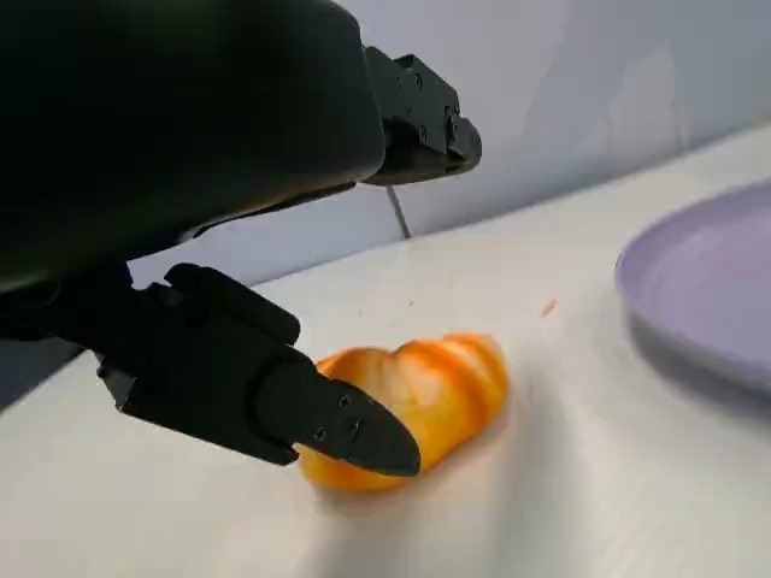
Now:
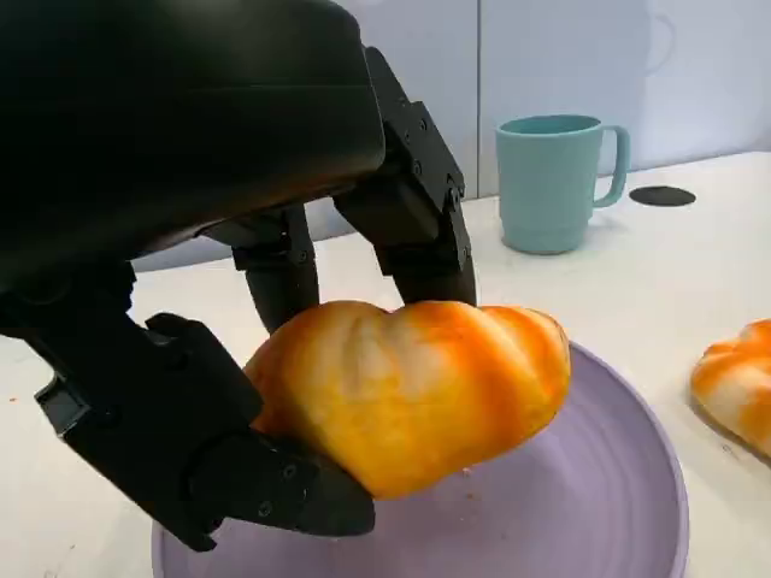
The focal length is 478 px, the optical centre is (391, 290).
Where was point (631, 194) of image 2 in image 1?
out of view
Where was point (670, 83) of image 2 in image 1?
out of view
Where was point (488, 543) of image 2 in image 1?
out of view
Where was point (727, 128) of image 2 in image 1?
out of view
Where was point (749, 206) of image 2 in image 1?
out of view
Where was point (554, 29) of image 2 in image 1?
out of view
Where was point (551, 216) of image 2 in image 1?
out of view
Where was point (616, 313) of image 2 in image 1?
out of view
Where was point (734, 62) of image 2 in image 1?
out of view
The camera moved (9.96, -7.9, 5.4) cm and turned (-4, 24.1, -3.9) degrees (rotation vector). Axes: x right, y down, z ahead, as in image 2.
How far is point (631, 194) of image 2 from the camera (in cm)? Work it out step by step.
Match in image 1: out of view, so can't triangulate
Depth: about 47.2 cm
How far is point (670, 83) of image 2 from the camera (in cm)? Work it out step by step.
Match in image 1: out of view, so can't triangulate
Depth: about 49.0 cm
